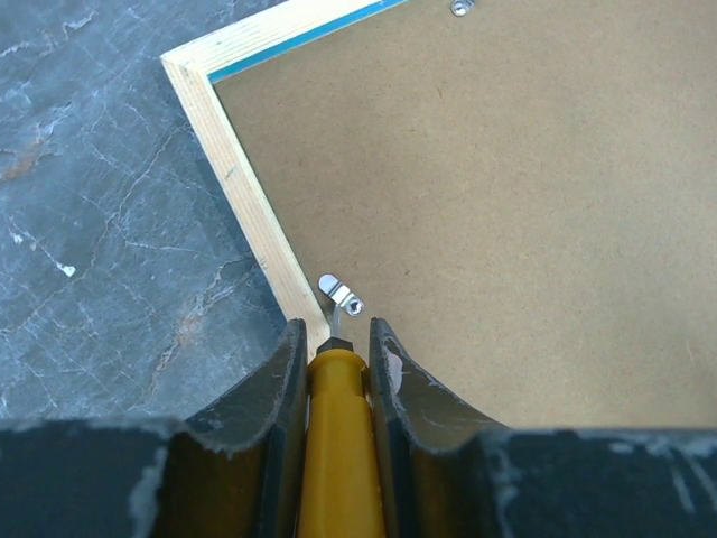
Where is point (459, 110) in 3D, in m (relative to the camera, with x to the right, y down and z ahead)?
(0.045, -0.070, 0.216)

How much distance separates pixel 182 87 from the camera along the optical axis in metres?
0.19

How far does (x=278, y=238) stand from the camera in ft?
0.64

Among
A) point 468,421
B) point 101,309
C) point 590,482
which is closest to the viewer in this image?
point 590,482

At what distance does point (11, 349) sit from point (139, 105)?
0.381 ft

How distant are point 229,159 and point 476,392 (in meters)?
0.14

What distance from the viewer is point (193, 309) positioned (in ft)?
0.68

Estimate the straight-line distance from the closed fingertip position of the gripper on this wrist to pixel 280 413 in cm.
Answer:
7.0

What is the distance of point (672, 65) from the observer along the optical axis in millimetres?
228

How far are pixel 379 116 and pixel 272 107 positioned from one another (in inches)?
1.82

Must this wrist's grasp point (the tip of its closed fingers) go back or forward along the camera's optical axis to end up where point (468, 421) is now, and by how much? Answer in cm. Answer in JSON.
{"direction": "back", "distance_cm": 7.4}

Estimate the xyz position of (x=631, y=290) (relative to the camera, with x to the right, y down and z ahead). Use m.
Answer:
(0.122, 0.010, 0.218)

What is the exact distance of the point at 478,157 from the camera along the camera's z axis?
0.707ft

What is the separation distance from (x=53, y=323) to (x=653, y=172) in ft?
0.90

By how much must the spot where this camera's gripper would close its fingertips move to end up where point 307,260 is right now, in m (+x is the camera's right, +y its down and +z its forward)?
(-0.017, -0.023, 0.056)

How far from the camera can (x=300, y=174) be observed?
0.21 metres

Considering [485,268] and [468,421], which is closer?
[468,421]

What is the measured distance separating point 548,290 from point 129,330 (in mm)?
182

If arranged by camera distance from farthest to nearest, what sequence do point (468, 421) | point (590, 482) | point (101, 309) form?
point (101, 309) → point (468, 421) → point (590, 482)

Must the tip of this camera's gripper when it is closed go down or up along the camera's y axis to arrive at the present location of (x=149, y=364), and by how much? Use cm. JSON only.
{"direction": "down", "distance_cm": 2.2}

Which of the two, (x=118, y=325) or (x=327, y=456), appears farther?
(x=118, y=325)

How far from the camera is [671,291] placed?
0.723 feet

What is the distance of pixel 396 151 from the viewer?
8.33 inches

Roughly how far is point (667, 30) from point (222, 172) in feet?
0.71

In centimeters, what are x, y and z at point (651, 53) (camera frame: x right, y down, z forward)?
(13.7, -10.1, 22.8)

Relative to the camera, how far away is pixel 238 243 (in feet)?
0.69

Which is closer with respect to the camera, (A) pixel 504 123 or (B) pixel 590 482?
(B) pixel 590 482
